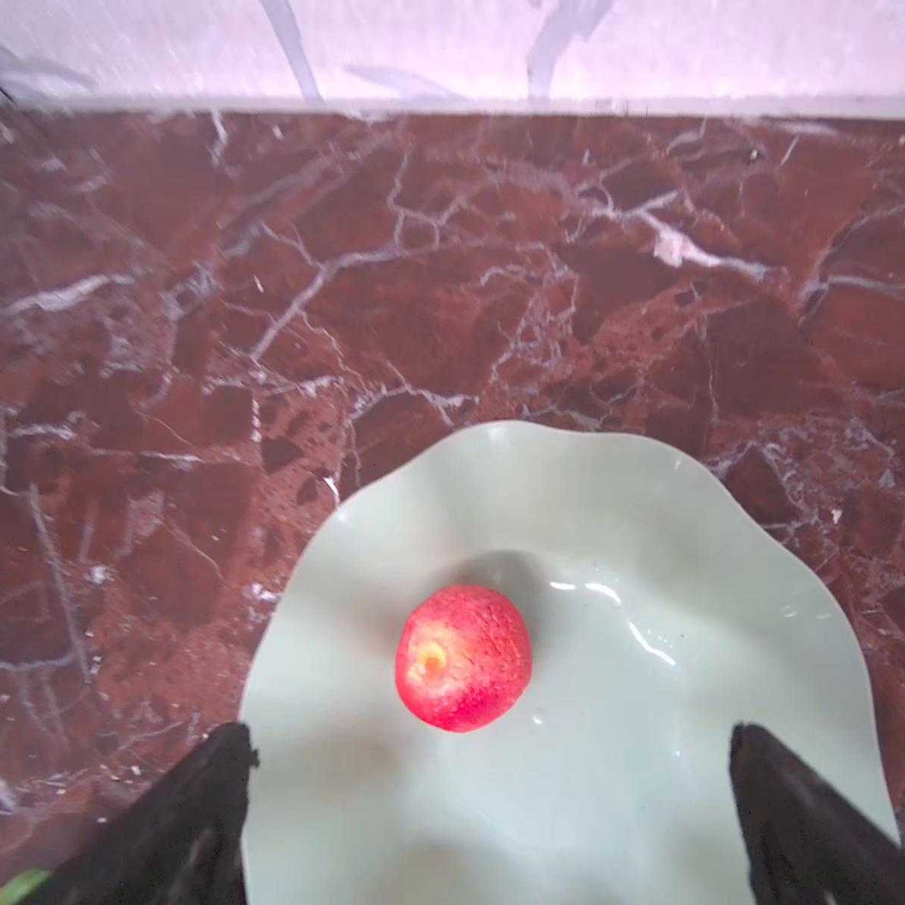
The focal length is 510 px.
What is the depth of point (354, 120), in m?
0.40
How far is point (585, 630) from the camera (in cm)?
23.8
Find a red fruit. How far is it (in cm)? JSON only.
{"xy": [464, 651], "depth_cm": 20.0}
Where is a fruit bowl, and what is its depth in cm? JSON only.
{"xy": [691, 633], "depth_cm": 21.6}
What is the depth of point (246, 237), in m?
0.38
